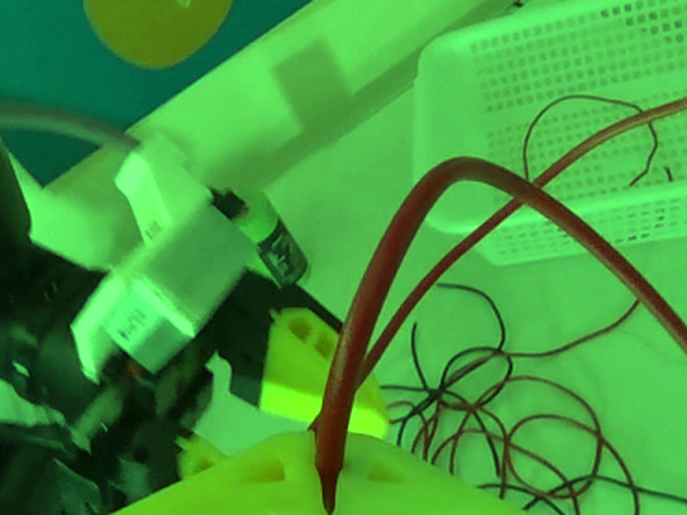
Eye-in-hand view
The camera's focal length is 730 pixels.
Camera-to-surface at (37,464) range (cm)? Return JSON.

{"answer_cm": 52.8}

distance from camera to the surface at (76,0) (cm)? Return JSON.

{"answer_cm": 68.3}

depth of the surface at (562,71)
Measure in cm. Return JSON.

{"answer_cm": 72.7}

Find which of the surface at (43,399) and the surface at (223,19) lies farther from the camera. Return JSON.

{"answer": "surface at (223,19)"}

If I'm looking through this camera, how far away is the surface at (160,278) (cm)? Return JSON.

{"answer_cm": 21.0}

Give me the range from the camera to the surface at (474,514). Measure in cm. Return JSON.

{"answer_cm": 7.3}

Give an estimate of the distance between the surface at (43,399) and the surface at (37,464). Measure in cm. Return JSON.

{"answer_cm": 29.1}

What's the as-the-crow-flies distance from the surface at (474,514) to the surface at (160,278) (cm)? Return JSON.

{"answer_cm": 15.3}

